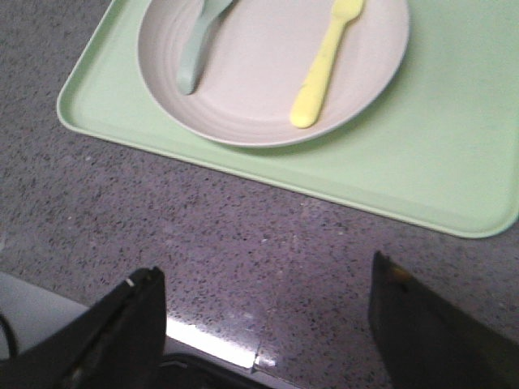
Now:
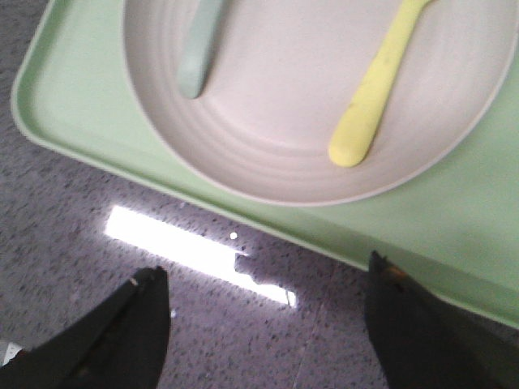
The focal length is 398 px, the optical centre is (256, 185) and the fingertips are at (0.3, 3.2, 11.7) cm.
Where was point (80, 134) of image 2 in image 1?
[106, 125]
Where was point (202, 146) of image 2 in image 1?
[196, 121]
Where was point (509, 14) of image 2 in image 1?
[402, 17]
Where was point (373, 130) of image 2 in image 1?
[320, 101]
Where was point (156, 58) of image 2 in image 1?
[161, 69]
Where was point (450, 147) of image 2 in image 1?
[370, 99]
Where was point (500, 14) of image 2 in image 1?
[397, 19]
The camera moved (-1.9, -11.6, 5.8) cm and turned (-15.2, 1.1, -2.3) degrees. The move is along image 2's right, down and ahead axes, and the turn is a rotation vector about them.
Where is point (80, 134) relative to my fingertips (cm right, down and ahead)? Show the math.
In image 1: (106, 125)
Lens distortion: small
Corrected for the turn = (106, 125) rotated by (15.2, -1.1, 2.3) degrees = (89, 2)
Parallax in y = 2 − 134 = -132 px
Pixels from centre = 2 − 185 = -183 px
Depth = (focal length × move down − pixels from centre × move ahead) / parallax = (398 × (-11.6) − (-183) × 5.8) / (-132) = (-4616.8 − (-1061.4)) / (-132) = -3555.4 / (-132) = 26.9 cm
Right of the camera ≈ -11.8 cm
Down from the camera ≈ -3.4 cm
Offset = (right, down, depth) − fingertips = (-11.8, -3.4, 26.9) − (0.3, 3.2, 11.7) = (-12.1, -6.6, 15.2) cm
Between the fingers? no
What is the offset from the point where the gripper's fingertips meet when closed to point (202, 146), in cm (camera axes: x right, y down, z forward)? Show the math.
In image 1: (196, 121)
Lens distortion: small
Corrected for the turn = (196, 121) rotated by (15.2, -1.1, 2.3) degrees = (188, 2)
Parallax in y = 2 − 146 = -144 px
Pixels from centre = 2 − 185 = -183 px
Depth = (focal length × move down − pixels from centre × move ahead) / parallax = (398 × (-11.6) − (-183) × 5.8) / (-144) = (-4616.8 − (-1061.4)) / (-144) = -3555.4 / (-144) = 24.7 cm
Right of the camera = (x − centre x) × depth / focal length = (202 − 256) × 24.7 / 398 = -3.4 cm
Down from the camera = (y − centre y) × depth / focal length = (146 − 185) × 24.7 / 398 = -2.4 cm
Offset = (right, down, depth) − fingertips = (-3.4, -2.4, 24.7) − (0.3, 3.2, 11.7) = (-3.7, -5.6, 13.0) cm
Between the fingers? no
